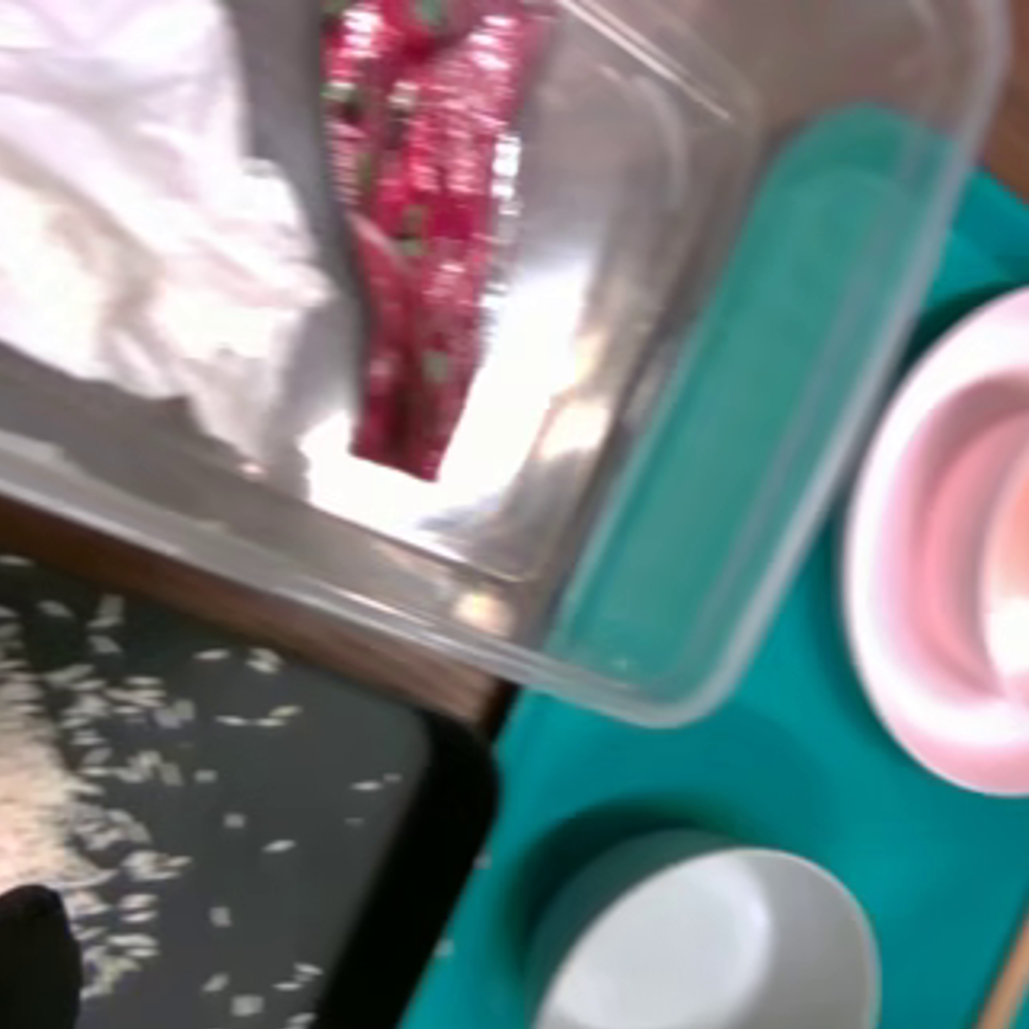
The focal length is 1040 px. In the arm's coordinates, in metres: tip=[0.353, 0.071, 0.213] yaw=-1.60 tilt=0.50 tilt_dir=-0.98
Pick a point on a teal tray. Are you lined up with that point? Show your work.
Teal tray: pixel (784, 771)
Where the gripper would land: (260, 574)
Error right in the picture ≈ 0.175 m
Error up in the picture ≈ -0.082 m
Picture right, in the arm's axes = (cos(yaw), sin(yaw)) = (cos(-1.60), sin(-1.60)) = (-0.029, -1.000)
Picture up, in the arm's axes = (-sin(yaw), cos(yaw)) = (1.000, -0.029)
Move = error right * picture right + error up * picture up = 0.175 * (-0.029, -1.000) + (-0.082) * (1.000, -0.029) = (-0.087, -0.173) m
Target = tip + move = (0.353, 0.071) + (-0.087, -0.173) = (0.266, -0.102) m
Length of the move = sqrt((-0.087)^2 + (-0.173)^2) = 0.194 m
Lined up (within 0.02 m)? 0.194 >= 0.02, so no
